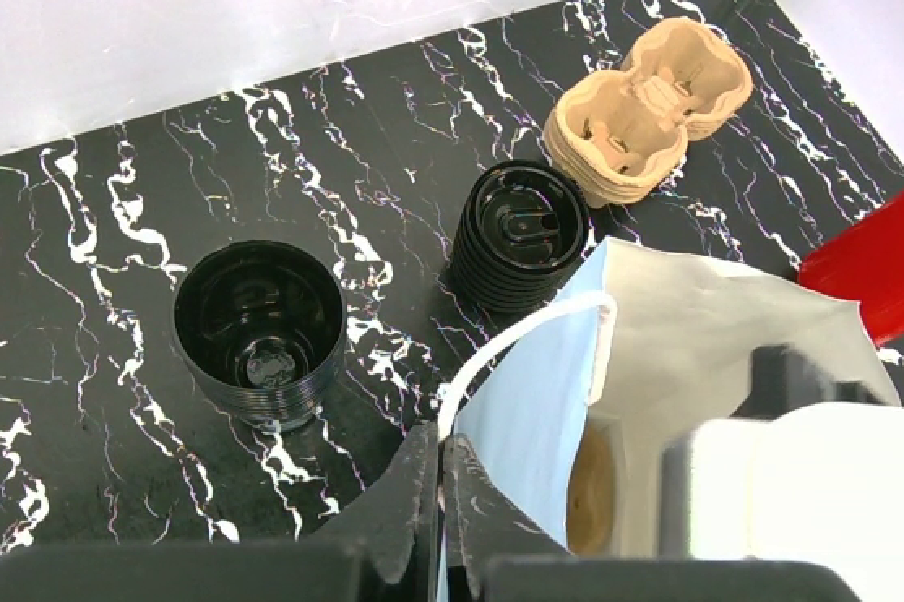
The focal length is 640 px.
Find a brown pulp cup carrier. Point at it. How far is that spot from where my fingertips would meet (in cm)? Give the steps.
Where the fingertips would meet: at (445, 448), depth ≈ 14.9 cm
Brown pulp cup carrier: at (622, 125), depth ≈ 56.0 cm
Ahead = object depth - fingertip depth = 56.0 - 14.9 = 41.1 cm
Right of the fingertips ≈ 15.2 cm
Down from the fingertips ≈ -23.3 cm
Total distance = sqrt(ahead^2 + right^2 + down^2) = sqrt(41.1^2 + 15.2^2 + (-23.3)^2) = 49.6 cm
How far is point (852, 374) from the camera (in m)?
0.250
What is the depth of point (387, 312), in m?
0.500
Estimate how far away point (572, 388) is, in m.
0.215
